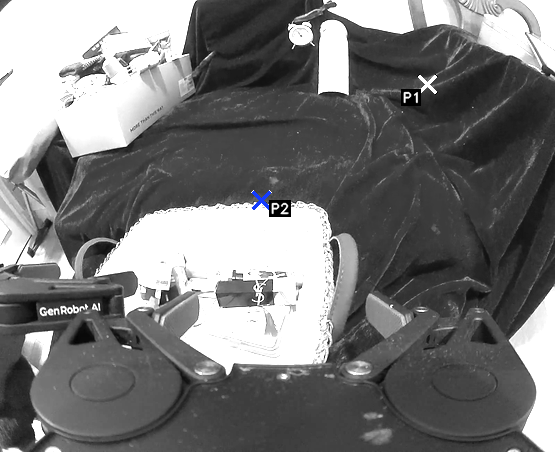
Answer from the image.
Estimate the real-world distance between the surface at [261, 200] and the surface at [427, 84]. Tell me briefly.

About 346 mm, straight-line.

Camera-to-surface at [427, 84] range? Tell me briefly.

I'd say 339 mm.

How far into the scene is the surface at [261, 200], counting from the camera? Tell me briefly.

Approximately 284 mm.

